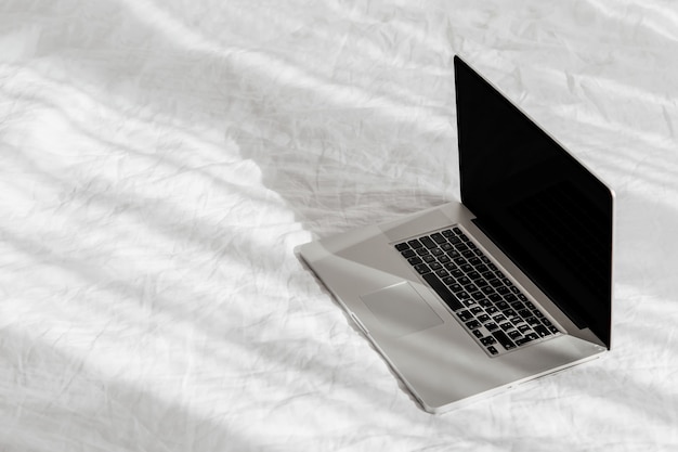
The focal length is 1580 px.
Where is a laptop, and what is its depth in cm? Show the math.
Location: (482, 265)
Edges: (398, 375), (566, 151)
Size in the image = sqrt((566 - 398)^2 + (375 - 151)^2) = 280 px
Actual size: about 35.3 cm
Depth = focal length * actual size / size in the image = 1580 * 35.3 / 280 = 199.2 cm
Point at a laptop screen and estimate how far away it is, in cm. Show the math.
Location: (535, 203)
Edges: (455, 57), (609, 346)
Size in the image = sqrt((609 - 455)^2 + (346 - 57)^2) = 327 px
Actual size: about 40.9 cm
Depth = focal length * actual size / size in the image = 1580 * 40.9 / 327 = 197.6 cm
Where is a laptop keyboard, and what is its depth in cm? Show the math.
Location: (476, 292)
Edges: (417, 237), (534, 341)
Size in the image = sqrt((534 - 417)^2 + (341 - 237)^2) = 157 px
Actual size: about 19.9 cm
Depth = focal length * actual size / size in the image = 1580 * 19.9 / 157 = 200.3 cm
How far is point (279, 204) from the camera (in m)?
2.226
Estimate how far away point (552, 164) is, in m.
1.917
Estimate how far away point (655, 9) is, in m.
2.653
